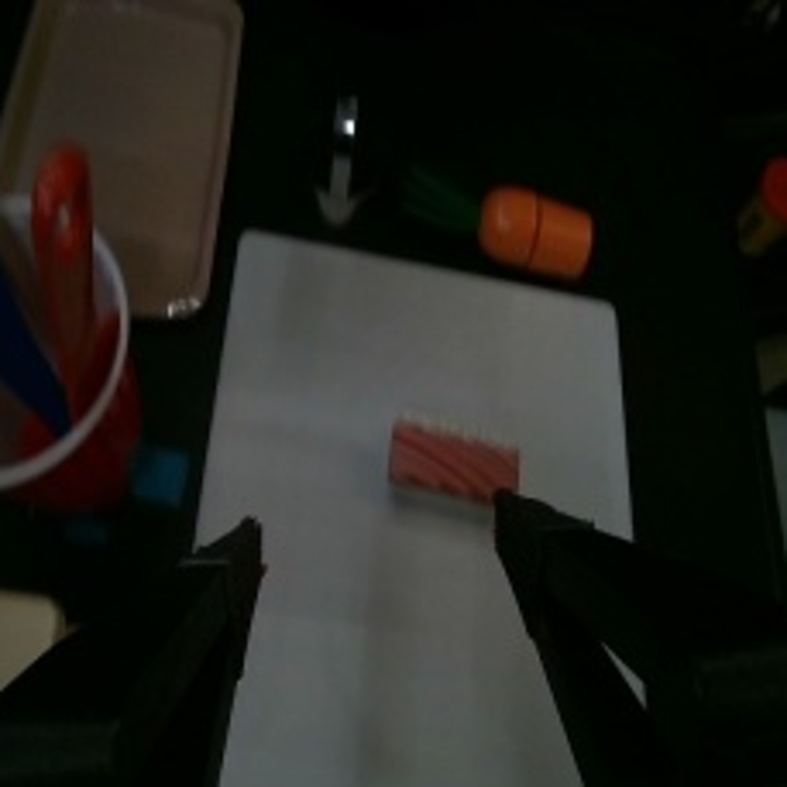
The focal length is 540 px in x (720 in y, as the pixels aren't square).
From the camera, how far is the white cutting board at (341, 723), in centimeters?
Its depth is about 29.4 centimeters.
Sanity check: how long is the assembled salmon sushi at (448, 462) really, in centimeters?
Approximately 7.3 centimeters.
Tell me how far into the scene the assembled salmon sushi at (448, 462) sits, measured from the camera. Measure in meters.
It's 0.298 meters away.
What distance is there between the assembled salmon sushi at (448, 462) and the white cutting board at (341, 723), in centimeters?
They're about 12.2 centimeters apart.
